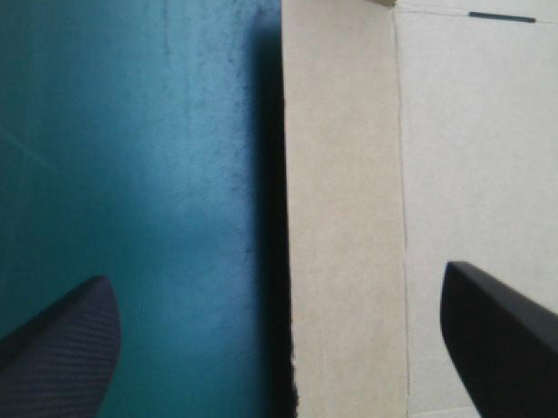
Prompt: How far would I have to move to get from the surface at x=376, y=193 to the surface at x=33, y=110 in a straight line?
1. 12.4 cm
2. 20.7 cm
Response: 2

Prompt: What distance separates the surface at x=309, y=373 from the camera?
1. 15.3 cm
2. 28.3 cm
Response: 2

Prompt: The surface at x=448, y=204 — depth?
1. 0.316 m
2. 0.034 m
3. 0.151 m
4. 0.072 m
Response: 1

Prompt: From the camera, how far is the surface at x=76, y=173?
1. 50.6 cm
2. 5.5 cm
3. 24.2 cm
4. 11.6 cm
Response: 3

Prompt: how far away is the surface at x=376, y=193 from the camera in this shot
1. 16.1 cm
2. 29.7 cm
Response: 2

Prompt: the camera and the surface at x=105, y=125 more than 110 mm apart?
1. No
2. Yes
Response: 2

